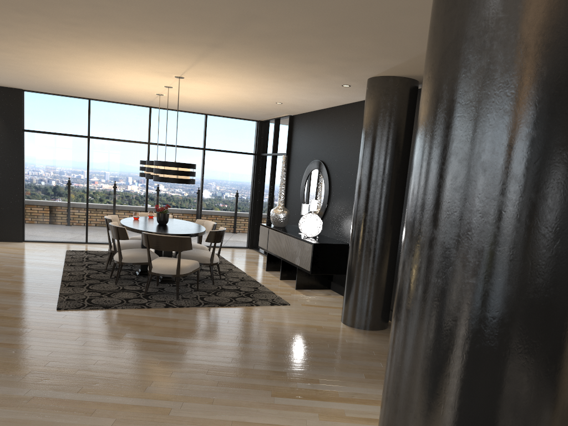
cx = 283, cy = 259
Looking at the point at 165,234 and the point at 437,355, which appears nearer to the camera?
the point at 437,355

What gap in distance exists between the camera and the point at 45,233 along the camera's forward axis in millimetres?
9294

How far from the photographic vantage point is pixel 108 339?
4.52 meters

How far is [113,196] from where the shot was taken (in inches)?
378

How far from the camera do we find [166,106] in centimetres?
934

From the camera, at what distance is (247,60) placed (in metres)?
4.96

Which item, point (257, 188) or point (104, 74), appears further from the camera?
point (257, 188)

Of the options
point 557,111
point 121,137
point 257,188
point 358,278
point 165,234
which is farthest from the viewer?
point 257,188

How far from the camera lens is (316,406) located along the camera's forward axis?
355 cm

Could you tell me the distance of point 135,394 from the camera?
3.48 metres

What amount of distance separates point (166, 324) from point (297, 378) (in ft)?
5.70

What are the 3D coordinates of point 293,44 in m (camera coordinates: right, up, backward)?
(0.08, 1.85, -4.19)

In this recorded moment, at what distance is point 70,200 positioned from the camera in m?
9.34

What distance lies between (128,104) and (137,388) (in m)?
7.22

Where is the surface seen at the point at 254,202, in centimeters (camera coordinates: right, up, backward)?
(-64, 124, -1053)

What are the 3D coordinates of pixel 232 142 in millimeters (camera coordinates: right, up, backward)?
(-1073, 2449, -10243)

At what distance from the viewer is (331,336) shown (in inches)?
204

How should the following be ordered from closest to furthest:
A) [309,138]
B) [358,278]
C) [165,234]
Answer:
[358,278], [165,234], [309,138]

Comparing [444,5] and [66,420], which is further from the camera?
[66,420]

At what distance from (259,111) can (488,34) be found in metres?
7.87

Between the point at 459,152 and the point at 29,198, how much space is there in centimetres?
938

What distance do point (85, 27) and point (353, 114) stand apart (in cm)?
381

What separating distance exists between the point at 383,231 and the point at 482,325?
4031mm
